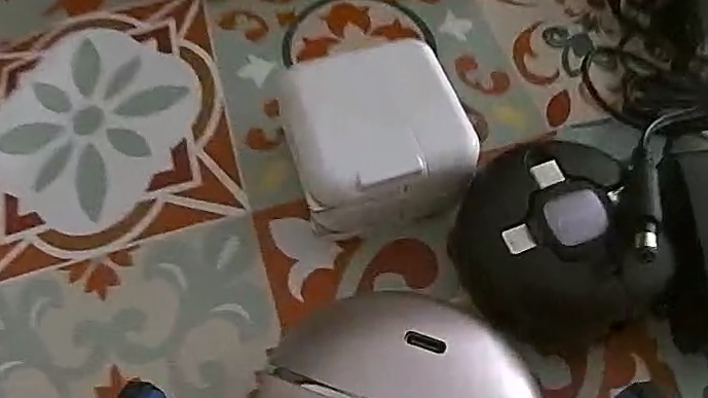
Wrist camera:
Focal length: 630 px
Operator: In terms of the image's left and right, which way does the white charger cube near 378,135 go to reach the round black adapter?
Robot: Right.
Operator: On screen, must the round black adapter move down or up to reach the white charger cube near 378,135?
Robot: Up.
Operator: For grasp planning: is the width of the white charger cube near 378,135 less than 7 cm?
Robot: Yes.
